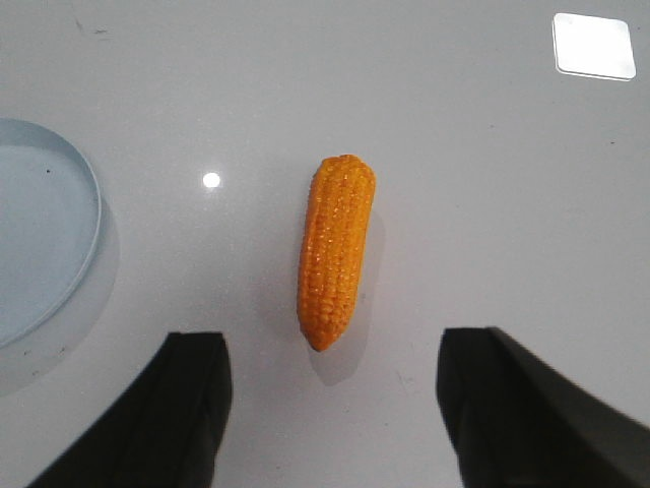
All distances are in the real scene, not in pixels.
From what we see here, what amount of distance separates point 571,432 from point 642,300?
1.110 ft

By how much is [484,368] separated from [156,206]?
1.053ft

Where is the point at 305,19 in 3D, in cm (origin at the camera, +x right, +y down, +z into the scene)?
(-1.5, -19.6, 46.4)

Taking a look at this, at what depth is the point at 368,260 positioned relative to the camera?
36.3 cm

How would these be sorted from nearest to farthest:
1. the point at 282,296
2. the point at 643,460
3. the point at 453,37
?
the point at 643,460 → the point at 282,296 → the point at 453,37

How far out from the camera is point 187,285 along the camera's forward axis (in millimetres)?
350

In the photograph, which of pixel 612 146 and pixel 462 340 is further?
pixel 612 146

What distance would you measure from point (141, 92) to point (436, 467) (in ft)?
1.180

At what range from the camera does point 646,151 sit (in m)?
0.411

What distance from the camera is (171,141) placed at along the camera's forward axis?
0.401 meters

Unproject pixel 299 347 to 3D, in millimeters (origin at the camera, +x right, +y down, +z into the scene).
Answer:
(-15, 77, 335)

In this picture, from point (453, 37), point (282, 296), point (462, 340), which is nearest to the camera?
point (462, 340)

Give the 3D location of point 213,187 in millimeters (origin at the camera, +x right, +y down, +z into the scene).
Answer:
(-83, -34, 385)

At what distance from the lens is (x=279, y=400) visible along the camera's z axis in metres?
0.320

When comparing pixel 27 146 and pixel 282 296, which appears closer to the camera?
pixel 282 296

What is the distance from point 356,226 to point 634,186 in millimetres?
233

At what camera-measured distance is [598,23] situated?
474 mm

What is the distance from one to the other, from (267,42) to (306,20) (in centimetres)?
4.4

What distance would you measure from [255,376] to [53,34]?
353mm

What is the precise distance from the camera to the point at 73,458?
2.97 inches

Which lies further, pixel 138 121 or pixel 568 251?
pixel 138 121

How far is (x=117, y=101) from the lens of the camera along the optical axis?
0.417 m

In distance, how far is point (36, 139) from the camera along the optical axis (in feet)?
1.300
